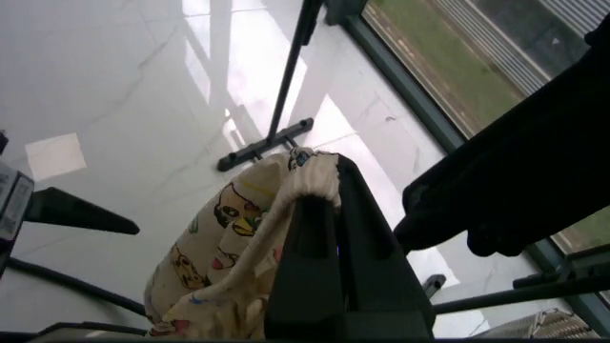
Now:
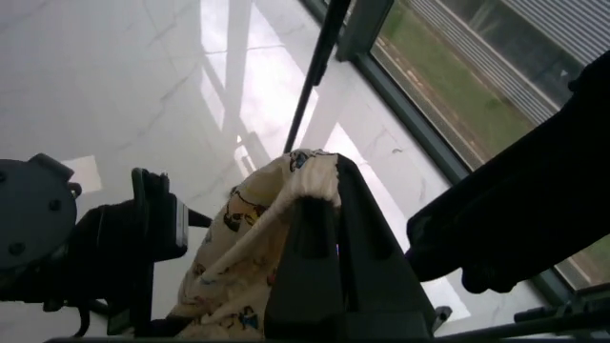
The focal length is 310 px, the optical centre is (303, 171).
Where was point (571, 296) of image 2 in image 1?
[561, 261]
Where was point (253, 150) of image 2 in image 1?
[241, 122]
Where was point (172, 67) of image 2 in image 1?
[148, 31]
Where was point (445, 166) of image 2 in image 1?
[440, 134]
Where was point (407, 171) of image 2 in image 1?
[400, 140]
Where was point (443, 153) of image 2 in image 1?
[437, 122]
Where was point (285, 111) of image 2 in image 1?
[273, 79]
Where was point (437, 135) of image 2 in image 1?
[431, 104]
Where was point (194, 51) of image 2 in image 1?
[173, 14]
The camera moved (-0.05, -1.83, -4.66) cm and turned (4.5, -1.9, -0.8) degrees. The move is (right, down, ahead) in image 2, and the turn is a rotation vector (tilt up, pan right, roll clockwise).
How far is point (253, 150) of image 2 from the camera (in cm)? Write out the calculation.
Same point in image 1: (241, 122)
Lens distortion: small
Without the rotation = (241, 122) rotated by (-4.5, 1.9, 0.8) degrees = (253, 146)
Disparity in y = 146 - 150 = -4 px, too small to triangulate
Depth by eye ~ 120.1 cm
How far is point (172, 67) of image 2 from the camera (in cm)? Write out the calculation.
Same point in image 1: (148, 31)
Lens distortion: small
Without the rotation = (148, 31) rotated by (-4.5, 1.9, 0.8) degrees = (167, 59)
Disparity in y = 59 - 67 = -8 px, too small to triangulate
Depth by eye ~ 131.5 cm
